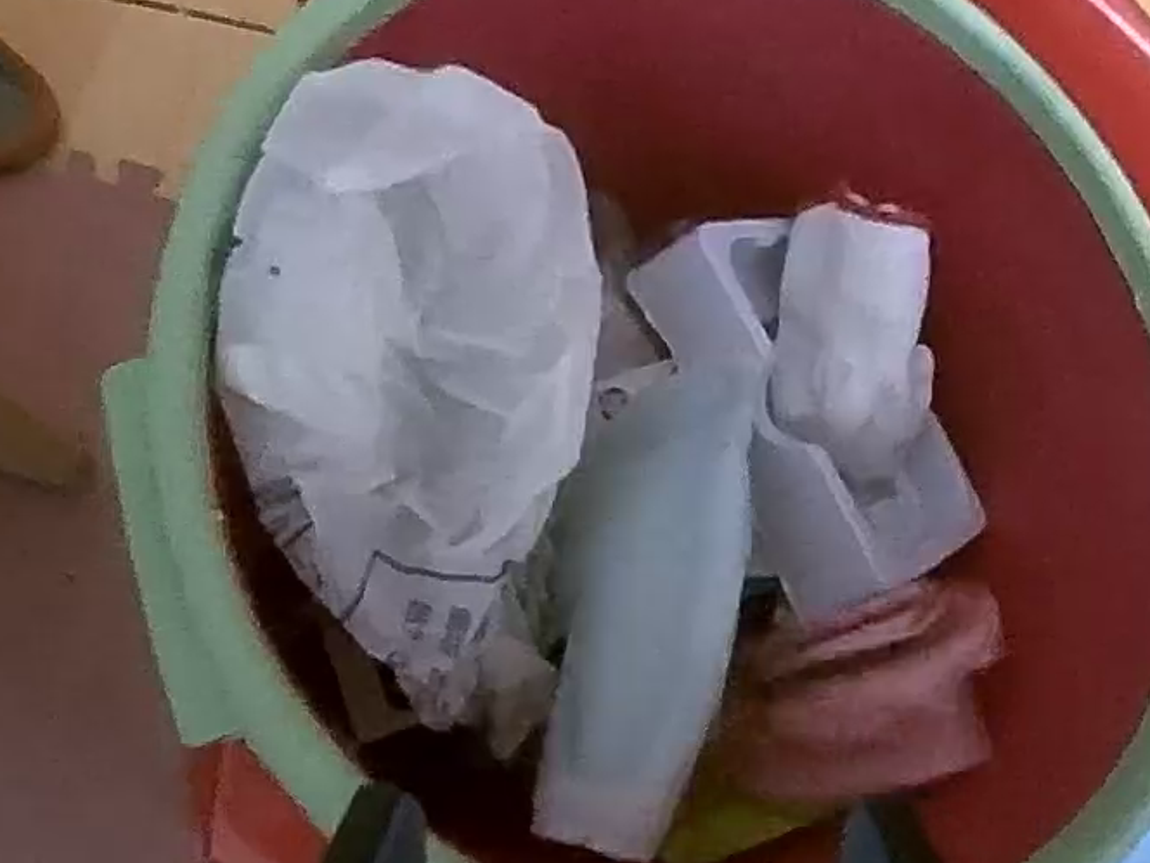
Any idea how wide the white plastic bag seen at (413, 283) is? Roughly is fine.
0.07 m.
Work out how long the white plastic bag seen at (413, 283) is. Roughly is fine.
0.11 m.
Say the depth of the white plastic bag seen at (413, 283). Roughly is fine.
0.19 m.
